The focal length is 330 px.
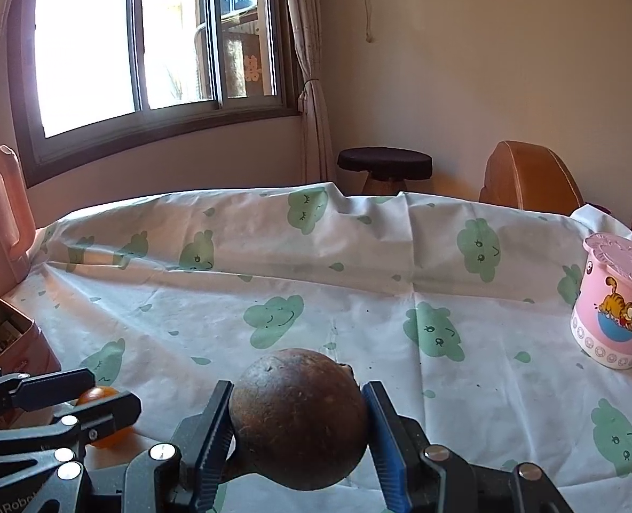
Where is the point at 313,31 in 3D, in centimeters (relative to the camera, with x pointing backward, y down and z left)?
(-186.3, -155.7, -0.6)

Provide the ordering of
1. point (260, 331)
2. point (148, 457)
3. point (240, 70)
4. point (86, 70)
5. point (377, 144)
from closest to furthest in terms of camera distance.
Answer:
1. point (148, 457)
2. point (260, 331)
3. point (86, 70)
4. point (240, 70)
5. point (377, 144)

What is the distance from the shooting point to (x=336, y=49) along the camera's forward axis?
2131mm

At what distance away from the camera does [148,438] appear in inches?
5.86

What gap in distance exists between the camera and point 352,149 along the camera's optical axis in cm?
211.7

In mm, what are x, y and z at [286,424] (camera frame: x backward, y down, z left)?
(-82, 46, 8)

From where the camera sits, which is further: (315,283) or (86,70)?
(86,70)

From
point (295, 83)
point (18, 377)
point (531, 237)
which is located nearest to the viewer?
point (18, 377)

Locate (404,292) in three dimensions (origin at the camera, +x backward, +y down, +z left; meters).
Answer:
(-0.278, 0.030, -0.077)

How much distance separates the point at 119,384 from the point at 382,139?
2393mm

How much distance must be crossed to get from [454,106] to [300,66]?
3.499 feet

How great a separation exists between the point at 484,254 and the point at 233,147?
1.69 metres

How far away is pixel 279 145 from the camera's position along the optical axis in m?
2.08

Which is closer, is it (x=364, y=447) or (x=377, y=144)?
(x=364, y=447)

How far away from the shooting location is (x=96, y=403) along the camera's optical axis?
0.11 m

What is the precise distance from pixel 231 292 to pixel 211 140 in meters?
1.52

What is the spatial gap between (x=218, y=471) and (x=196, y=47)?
194.3cm

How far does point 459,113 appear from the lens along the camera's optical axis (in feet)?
6.41

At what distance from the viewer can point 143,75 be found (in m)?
1.17

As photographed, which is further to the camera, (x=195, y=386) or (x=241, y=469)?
(x=195, y=386)

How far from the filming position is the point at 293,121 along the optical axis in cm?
215.7

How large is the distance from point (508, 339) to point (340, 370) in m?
0.19

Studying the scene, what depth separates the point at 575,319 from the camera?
22.0 cm
